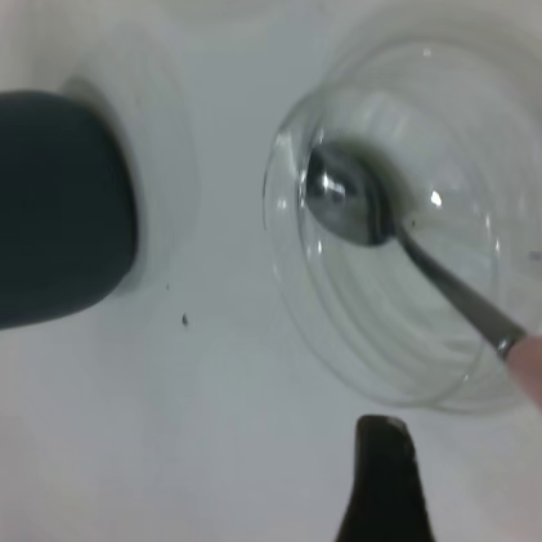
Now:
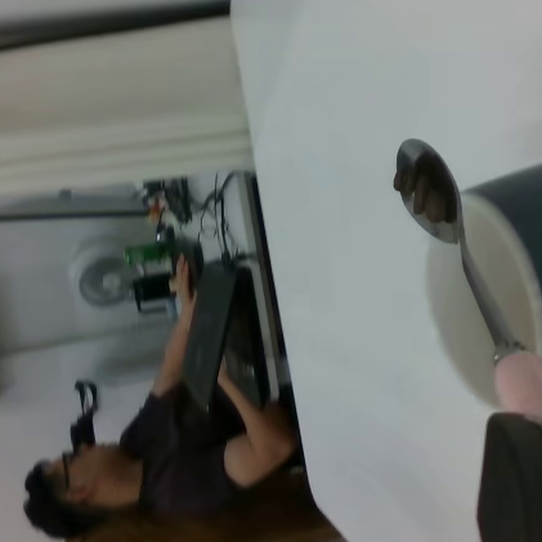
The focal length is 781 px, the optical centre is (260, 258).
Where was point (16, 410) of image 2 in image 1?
out of view
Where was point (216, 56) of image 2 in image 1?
out of view
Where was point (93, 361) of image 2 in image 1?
out of view
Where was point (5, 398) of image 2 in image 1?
out of view
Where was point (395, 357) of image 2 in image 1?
out of view
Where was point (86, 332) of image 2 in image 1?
out of view
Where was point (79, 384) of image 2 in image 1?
out of view
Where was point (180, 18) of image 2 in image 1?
out of view
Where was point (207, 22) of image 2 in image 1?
out of view
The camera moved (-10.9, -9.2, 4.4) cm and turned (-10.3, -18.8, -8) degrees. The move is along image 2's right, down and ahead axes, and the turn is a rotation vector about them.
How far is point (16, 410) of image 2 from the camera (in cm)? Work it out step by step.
In image 1: out of view, so can't triangulate
Estimated depth ≈ 298.1 cm
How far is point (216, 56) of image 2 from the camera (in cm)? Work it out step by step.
In image 1: out of view, so can't triangulate
Estimated depth ≈ 88.9 cm
